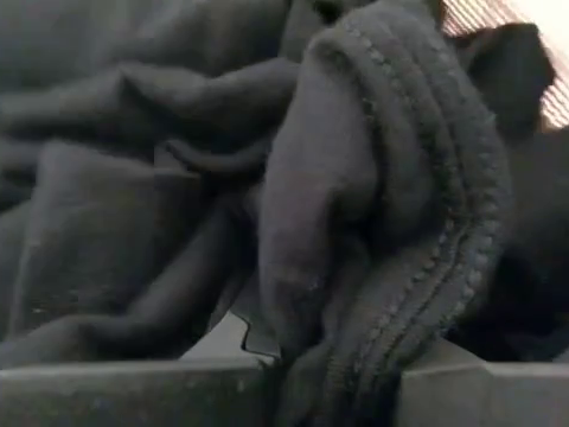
### how far away is the point at [562, 387] from the stitched hem at [363, 320]
Just about 3.1 cm.

### Estimate depth: the stitched hem at [363, 320].
Looks like 6.5 cm.

### Is the point at [562, 387] more than 2 cm from where the picture was taken? Answer yes or no.
yes

### I need to know which is nearer the camera, the point at [387, 329] or the point at [157, 376].
The point at [157, 376] is closer to the camera.

